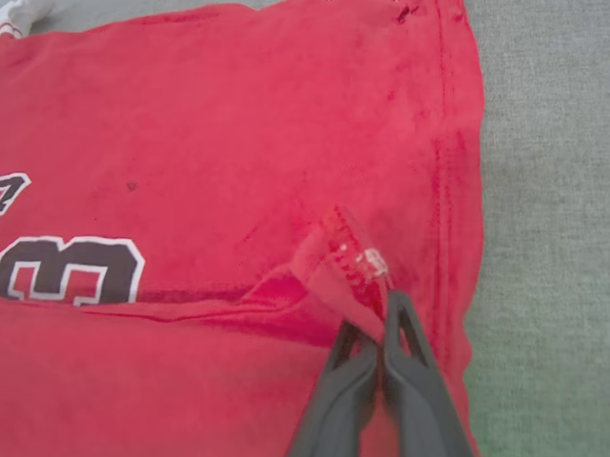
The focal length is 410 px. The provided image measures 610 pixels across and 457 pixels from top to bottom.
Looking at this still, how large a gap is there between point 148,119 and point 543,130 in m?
0.188

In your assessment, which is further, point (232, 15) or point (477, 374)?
point (232, 15)

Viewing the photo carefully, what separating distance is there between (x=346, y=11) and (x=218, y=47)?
70mm

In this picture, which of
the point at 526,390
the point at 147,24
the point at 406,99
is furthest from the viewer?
the point at 147,24

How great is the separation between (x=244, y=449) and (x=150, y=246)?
93mm

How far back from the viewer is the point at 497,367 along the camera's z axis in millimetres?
133

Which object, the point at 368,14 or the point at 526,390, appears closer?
the point at 526,390

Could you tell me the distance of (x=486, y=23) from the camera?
19.8cm

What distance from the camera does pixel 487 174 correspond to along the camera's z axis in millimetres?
161

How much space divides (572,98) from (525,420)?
137 mm

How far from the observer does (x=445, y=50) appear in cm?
17.9

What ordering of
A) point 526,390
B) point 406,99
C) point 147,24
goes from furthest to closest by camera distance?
point 147,24 > point 406,99 > point 526,390

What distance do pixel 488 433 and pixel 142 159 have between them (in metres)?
0.188

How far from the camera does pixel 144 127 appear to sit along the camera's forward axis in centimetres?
21.5

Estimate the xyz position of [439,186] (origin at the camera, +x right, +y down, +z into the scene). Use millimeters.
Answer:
(52, -16, 151)

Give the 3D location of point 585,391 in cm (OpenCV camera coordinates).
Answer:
(9.4, 5.5, 12.2)

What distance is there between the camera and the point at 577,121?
160 mm

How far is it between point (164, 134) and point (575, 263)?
0.628ft

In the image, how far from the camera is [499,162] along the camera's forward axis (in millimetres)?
162

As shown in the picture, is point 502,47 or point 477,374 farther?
point 502,47

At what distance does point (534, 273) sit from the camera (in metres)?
0.141

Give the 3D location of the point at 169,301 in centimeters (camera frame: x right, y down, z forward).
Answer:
(-5.3, 2.9, 17.1)

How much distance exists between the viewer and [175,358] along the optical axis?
152 mm
